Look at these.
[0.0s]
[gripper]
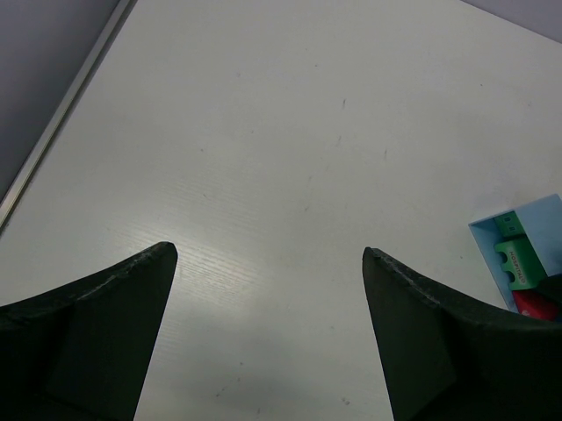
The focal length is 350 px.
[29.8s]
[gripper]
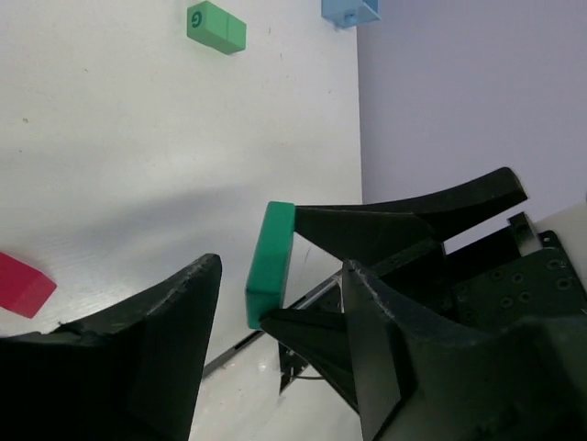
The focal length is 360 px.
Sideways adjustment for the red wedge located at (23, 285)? left by 17.8 cm
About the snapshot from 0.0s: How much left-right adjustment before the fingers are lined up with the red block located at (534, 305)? right by 30.7 cm
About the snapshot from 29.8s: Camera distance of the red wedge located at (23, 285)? 24.2 cm
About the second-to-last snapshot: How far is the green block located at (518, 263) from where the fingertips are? 38.2 cm
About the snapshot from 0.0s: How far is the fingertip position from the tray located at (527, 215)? 35.3 cm
